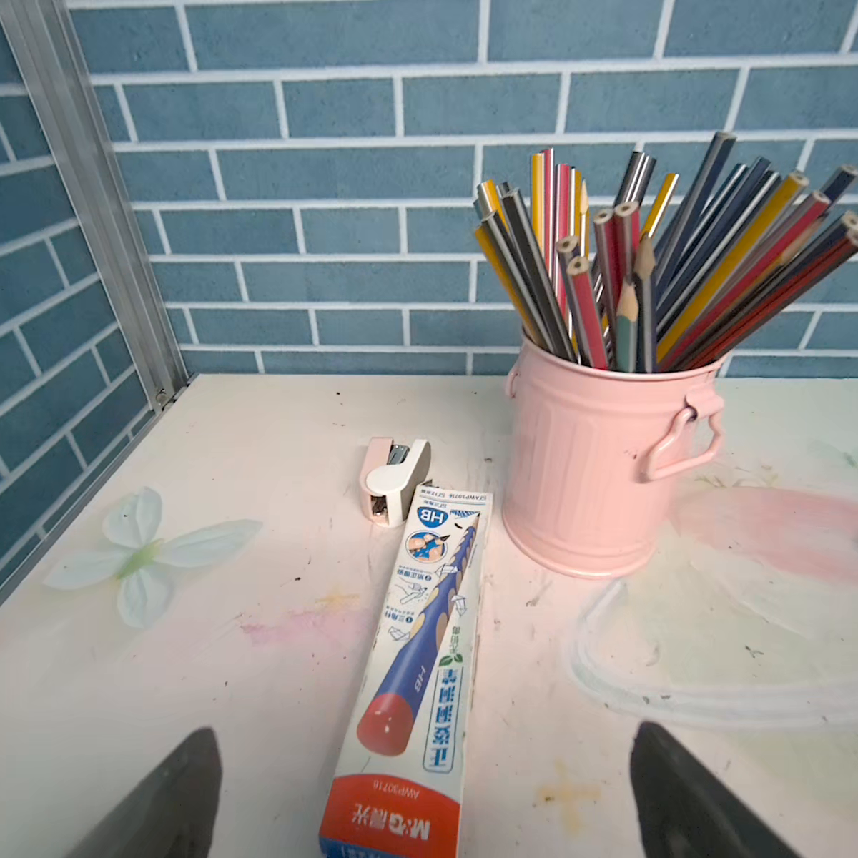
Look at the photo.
(1) the small stapler near <393, 479> less than 9.6 centimeters from the end effector fingertips
Options: No | Yes
Solution: No
(2) From the tips of the fingers, how far forward along the approach axis is the pink pencil bucket near <601, 475>?
Options: 27.9 centimeters | 59.2 centimeters | 6.2 centimeters | 13.1 centimeters
Solution: 13.1 centimeters
(3) Say whether the arm needs to shift left or right to align with the pink pencil bucket near <601, 475>.
Options: right | left
Solution: right
(4) How much more forward travel do the fingers need to be level with the pencil box near <416, 653>?
Options: 5.0 centimeters | 8.6 centimeters
Solution: 8.6 centimeters
(5) side-to-side offset of the pencil box near <416, 653> from fingertips
Give it in centimeters.
Solution: 0.3 centimeters to the left
